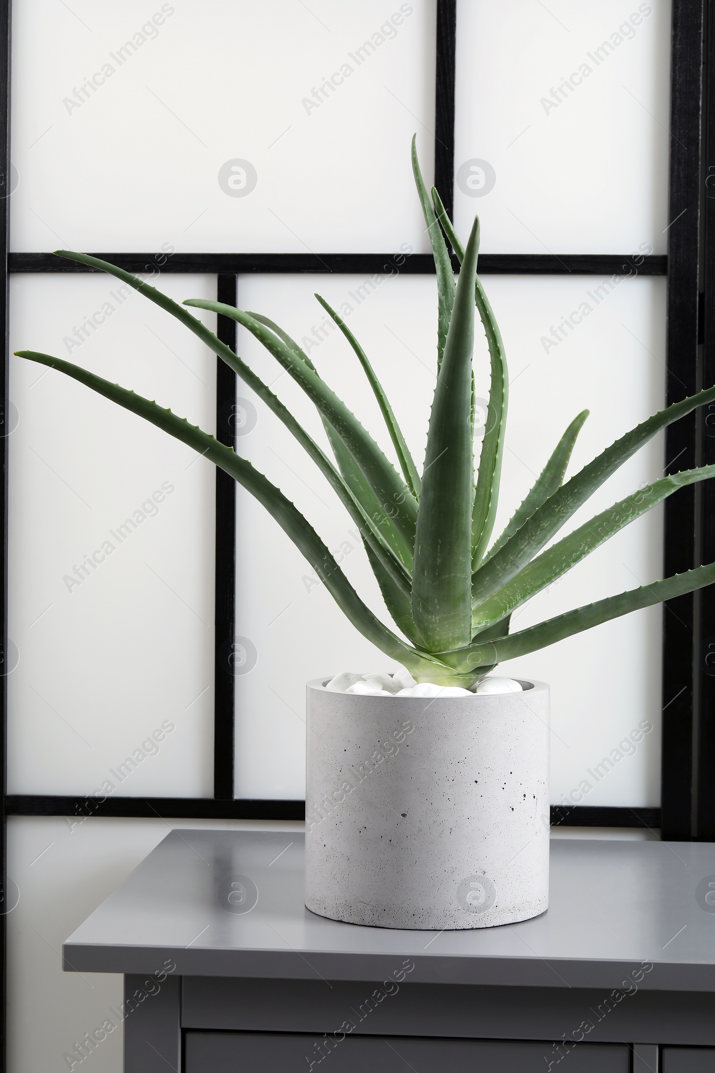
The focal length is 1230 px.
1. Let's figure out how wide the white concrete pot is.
Approximately 17 cm.
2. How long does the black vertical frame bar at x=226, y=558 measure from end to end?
48 cm end to end.
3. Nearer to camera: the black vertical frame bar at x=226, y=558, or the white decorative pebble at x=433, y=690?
That would be the white decorative pebble.
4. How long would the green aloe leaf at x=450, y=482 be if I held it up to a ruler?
It's about 28 cm long.
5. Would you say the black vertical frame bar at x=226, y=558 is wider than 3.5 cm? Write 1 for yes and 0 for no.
0
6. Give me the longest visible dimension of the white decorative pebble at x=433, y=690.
It's 5 cm long.
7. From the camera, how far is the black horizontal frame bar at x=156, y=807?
It's roughly 114 cm from the lens.
